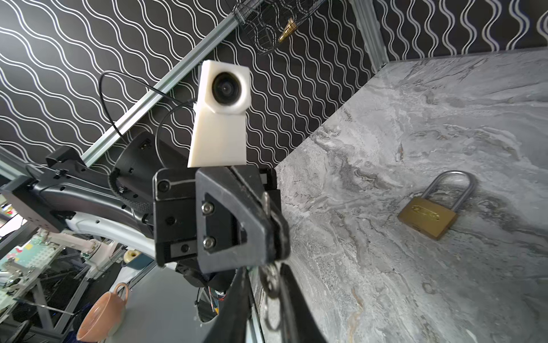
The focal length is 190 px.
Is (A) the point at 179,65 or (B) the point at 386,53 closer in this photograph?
(A) the point at 179,65

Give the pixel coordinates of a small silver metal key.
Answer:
(268, 205)

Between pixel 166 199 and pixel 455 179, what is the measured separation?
415mm

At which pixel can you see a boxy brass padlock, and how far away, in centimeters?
(427, 217), 28.4 centimeters

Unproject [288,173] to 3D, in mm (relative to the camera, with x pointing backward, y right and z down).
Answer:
(-589, 73, 18)

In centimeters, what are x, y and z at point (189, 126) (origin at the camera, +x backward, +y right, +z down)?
(-58.4, -22.9, -11.5)

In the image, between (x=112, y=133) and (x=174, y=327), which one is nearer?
(x=174, y=327)

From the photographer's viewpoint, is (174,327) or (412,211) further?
(174,327)

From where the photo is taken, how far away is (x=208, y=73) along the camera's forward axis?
128mm

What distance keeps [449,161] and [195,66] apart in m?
0.597

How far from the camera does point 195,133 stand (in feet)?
0.483

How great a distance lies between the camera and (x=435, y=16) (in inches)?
19.49

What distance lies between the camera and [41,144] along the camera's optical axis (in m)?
0.487

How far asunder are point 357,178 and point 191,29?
54.3cm

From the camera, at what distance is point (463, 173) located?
299 mm

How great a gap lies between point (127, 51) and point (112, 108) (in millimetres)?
143

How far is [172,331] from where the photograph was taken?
456mm

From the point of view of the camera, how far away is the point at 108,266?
1011 mm

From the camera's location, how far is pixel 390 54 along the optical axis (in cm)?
66.4
